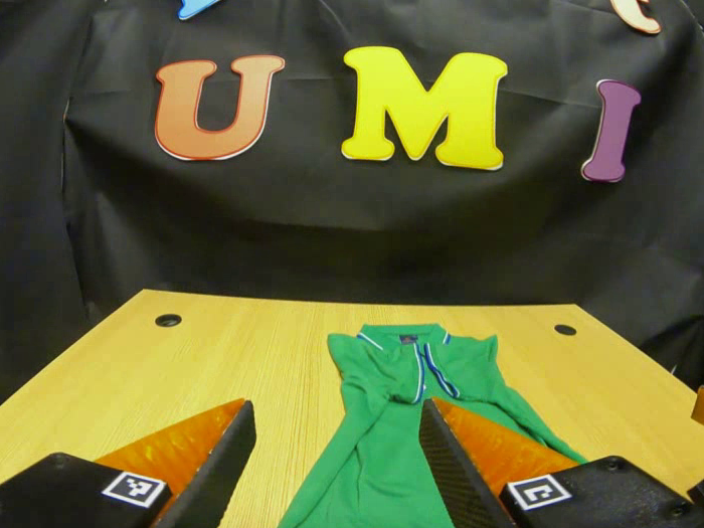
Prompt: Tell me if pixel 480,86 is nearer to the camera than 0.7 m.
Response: Yep.

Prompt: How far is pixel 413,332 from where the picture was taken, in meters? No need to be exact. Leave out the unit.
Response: 0.55

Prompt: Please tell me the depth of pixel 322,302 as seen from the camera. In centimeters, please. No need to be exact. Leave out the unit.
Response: 72

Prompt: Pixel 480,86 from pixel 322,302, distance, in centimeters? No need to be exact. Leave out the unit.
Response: 63

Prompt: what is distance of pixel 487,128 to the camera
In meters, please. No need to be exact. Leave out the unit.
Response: 0.54

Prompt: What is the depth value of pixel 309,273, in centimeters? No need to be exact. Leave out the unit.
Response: 70

